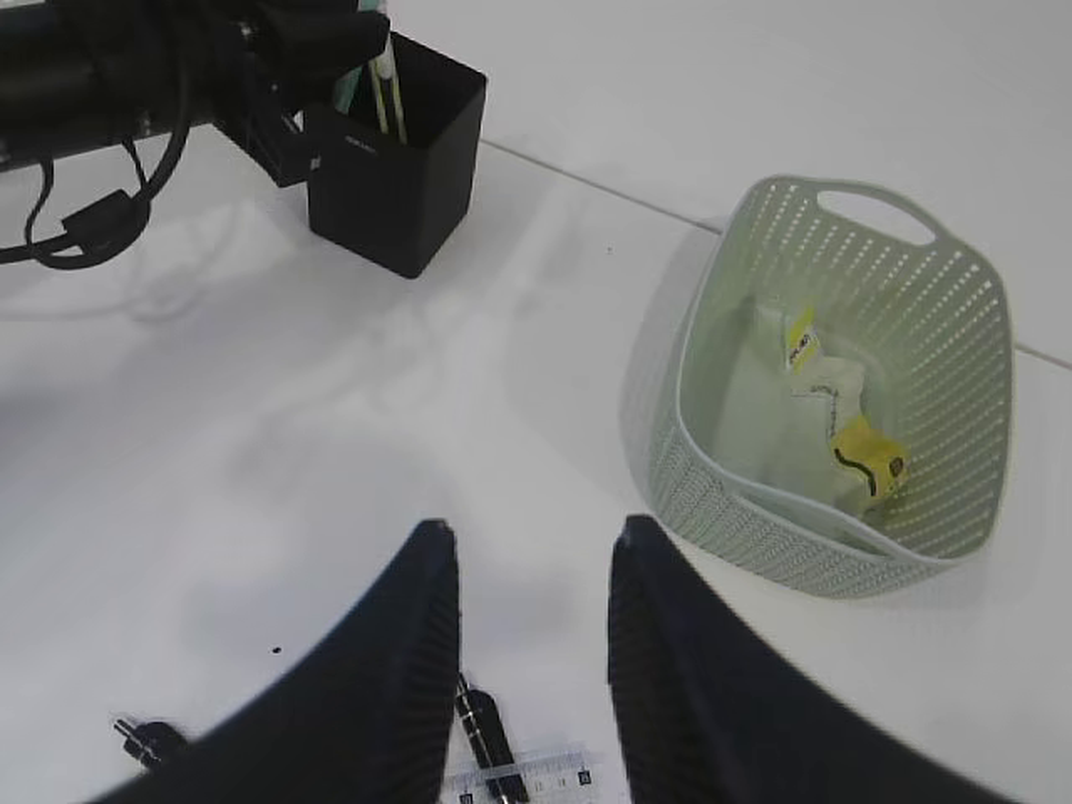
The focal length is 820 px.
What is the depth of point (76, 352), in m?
0.428
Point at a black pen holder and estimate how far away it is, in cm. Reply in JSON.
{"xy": [389, 200], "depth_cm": 44.7}
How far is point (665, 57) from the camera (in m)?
0.658
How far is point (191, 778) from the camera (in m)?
0.061
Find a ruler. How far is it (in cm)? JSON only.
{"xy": [563, 778], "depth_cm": 34.8}
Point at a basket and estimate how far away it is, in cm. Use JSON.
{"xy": [917, 310], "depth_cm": 48.3}
